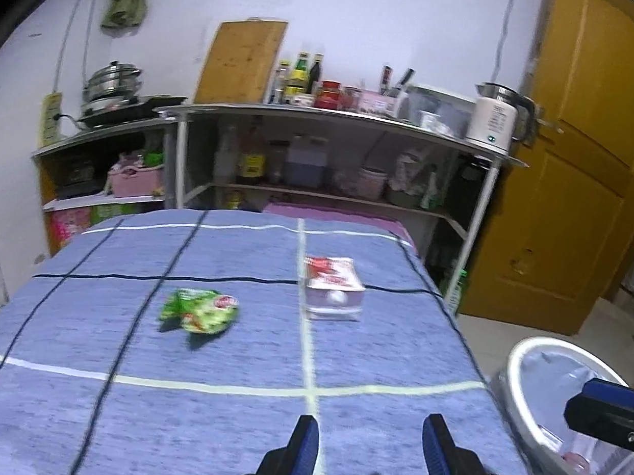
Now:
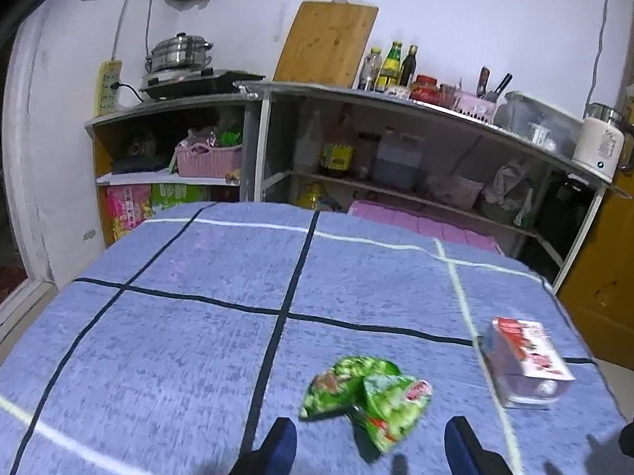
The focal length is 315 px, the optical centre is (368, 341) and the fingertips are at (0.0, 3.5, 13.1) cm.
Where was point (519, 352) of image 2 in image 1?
[315, 275]
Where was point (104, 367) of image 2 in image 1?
[49, 320]
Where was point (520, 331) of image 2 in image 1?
[328, 264]
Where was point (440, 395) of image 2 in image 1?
[254, 312]
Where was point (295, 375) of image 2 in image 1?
[160, 309]
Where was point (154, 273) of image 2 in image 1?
[86, 266]
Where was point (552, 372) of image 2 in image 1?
[342, 285]
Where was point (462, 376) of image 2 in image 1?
[279, 301]
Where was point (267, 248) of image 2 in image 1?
[163, 240]
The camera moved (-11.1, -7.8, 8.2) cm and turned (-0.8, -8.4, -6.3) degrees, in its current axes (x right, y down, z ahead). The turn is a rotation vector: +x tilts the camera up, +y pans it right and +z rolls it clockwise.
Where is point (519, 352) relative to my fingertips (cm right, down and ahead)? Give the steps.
Same point in image 1: (315, 275)
Lens distortion: too large to triangulate
Estimated depth: about 21.3 cm
Right of the camera: about 11.1 cm
Down from the camera: about 0.8 cm
Offset = (right, down, depth) - fingertips = (11.1, 0.8, 21.3) - (0.0, 3.5, 13.1) = (11.1, -2.7, 8.2) cm
Between the fingers? no
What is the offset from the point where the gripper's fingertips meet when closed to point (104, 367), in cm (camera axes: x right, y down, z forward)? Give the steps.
Same point in image 1: (49, 320)
Lens distortion: too large to triangulate
Estimated depth: about 16.2 cm
Right of the camera: about -18.5 cm
Down from the camera: about 1.8 cm
Offset = (right, down, depth) - fingertips = (-18.5, 1.8, 16.2) - (0.0, 3.5, 13.1) = (-18.5, -1.7, 3.1) cm
Between the fingers? no
